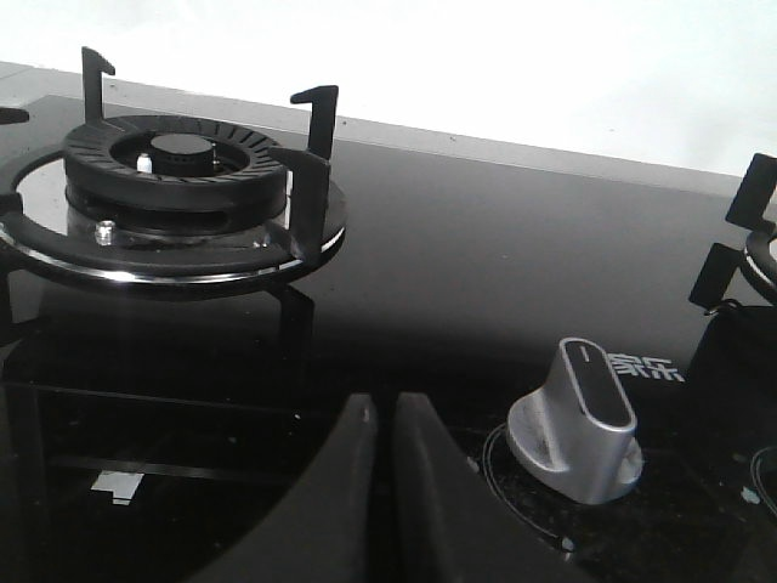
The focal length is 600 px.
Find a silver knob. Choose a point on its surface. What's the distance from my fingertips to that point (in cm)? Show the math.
Where the fingertips would meet: at (387, 437), depth ≈ 11.6 cm
Silver knob: at (580, 420), depth ≈ 16.7 cm
Ahead = object depth - fingertip depth = 16.7 - 11.6 = 5.1 cm
Right of the fingertips ≈ 5.4 cm
Down from the fingertips ≈ 1.0 cm
Total distance = sqrt(ahead^2 + right^2 + down^2) = sqrt(5.1^2 + 5.4^2 + 1.0^2) = 7.5 cm
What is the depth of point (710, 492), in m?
0.197
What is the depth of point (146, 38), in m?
0.541
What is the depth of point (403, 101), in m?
0.570
